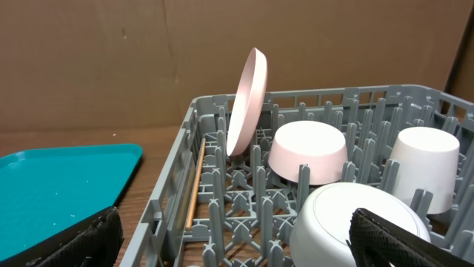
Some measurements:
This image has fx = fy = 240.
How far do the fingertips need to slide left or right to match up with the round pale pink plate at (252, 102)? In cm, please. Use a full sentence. Measured sideways from the fingers, the position of the round pale pink plate at (252, 102) is 2.2 cm to the right.
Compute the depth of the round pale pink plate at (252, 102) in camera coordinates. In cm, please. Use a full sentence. The range from the camera to the round pale pink plate at (252, 102) is 31.5 cm.
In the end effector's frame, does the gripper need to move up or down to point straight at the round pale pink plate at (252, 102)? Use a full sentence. To aim directly at the round pale pink plate at (252, 102), the end effector must shift, in its own frame, down.
